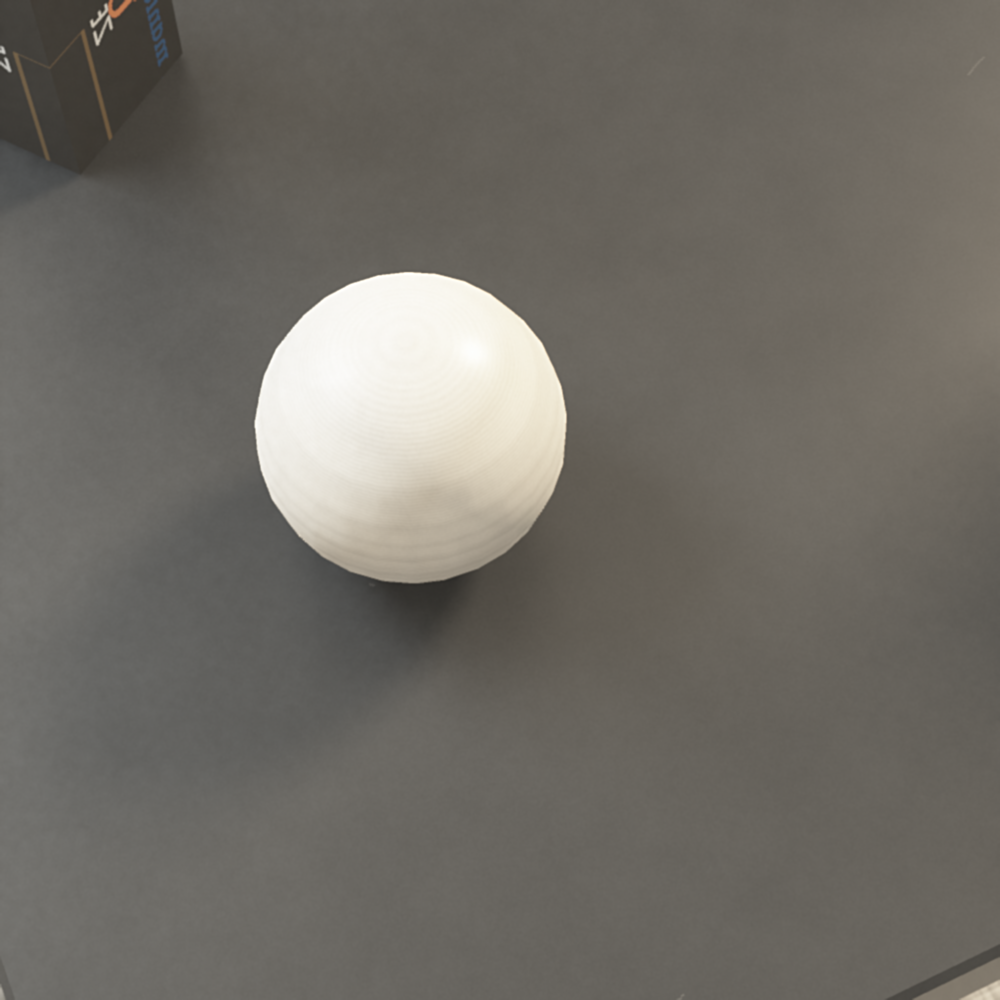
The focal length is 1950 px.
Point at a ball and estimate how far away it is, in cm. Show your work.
Position in the image: (410, 428)
Opposite edges: (256, 417), (564, 438)
Apparent size = √((564 - 256)² + (438 - 417)²) = 309 px
Actual size ≈ 6.5 cm
Depth = focal length · actual size / apparent size = 1950 · 6.5 / 309 = 41.0 cm
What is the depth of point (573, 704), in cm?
42.5
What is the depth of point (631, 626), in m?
0.43
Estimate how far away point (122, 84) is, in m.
0.50
